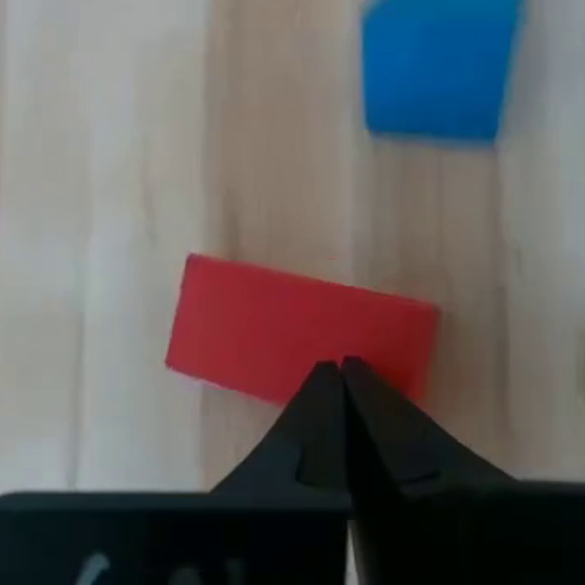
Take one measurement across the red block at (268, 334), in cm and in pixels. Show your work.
True span ≈ 5.9 cm
Edge pixels: (174, 315), (430, 369)
Span in pixels = sqrt((430 - 174)^2 + (369 - 315)^2) = 262 px
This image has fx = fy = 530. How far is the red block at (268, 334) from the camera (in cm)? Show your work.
Distance from the camera = focal length * true span / span in pixels = 530 * 5.9 / 262 = 11.9 cm
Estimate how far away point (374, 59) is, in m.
0.117
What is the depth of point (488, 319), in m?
0.113
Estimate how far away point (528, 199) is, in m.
0.111
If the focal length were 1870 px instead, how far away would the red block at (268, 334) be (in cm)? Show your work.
Distance from the camera = focal length * true span / span in pixels = 1870 * 5.9 / 262 = 42.1 cm
